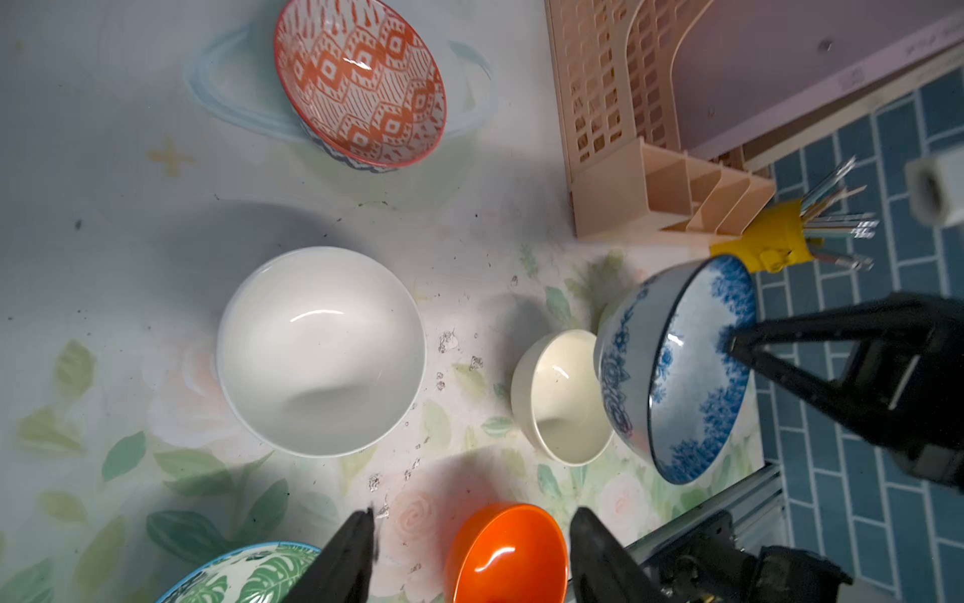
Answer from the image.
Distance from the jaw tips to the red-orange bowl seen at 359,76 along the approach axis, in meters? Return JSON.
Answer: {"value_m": 0.271}
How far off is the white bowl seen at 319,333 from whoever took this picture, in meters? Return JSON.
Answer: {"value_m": 0.252}
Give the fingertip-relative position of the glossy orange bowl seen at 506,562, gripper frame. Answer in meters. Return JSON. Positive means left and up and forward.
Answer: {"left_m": -0.033, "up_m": -0.235, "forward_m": 0.121}
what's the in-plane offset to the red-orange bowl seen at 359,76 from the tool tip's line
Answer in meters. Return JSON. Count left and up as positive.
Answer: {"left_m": 0.092, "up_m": 0.131}
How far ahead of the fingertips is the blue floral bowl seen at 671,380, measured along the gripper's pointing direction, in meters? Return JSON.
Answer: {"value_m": 0.130}
